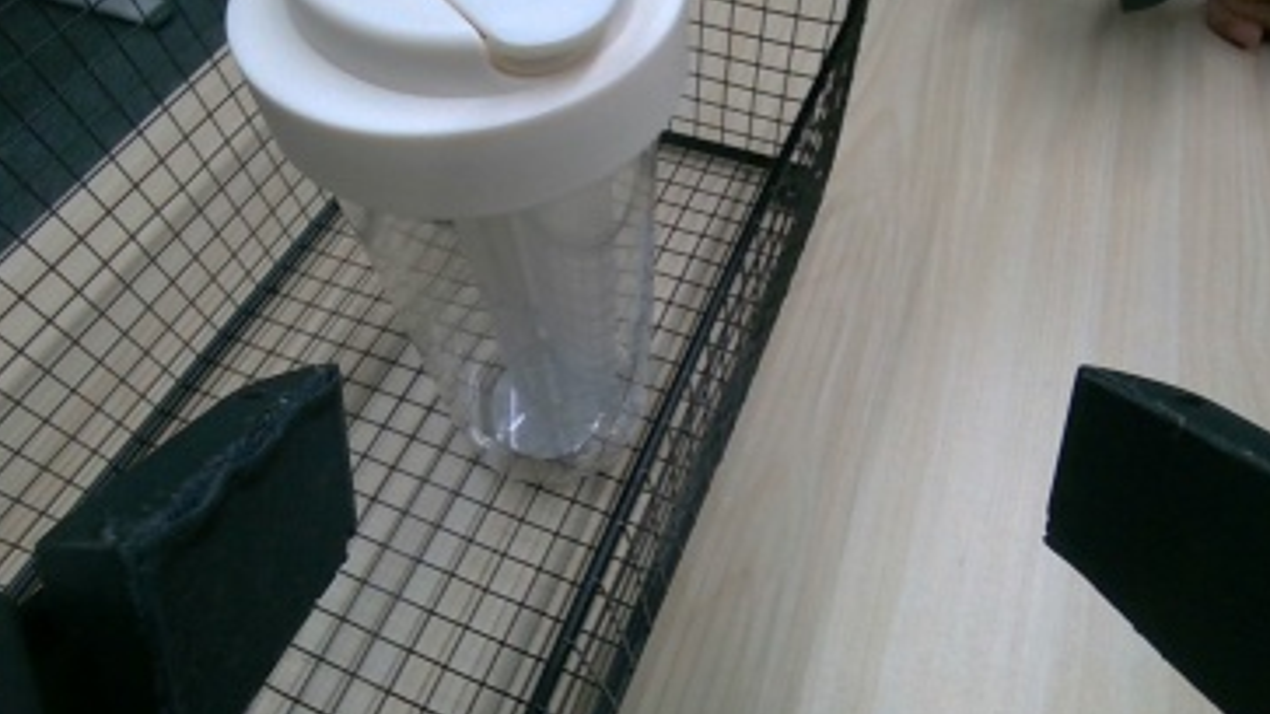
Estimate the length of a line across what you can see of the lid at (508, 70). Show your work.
Physical span ≈ 7.7 cm
Edge pixels: (243, 70), (683, 70)
Span in the image = 683 − 243 = 440 px
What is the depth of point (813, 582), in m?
0.26
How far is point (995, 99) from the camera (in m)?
0.37
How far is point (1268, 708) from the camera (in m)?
0.07
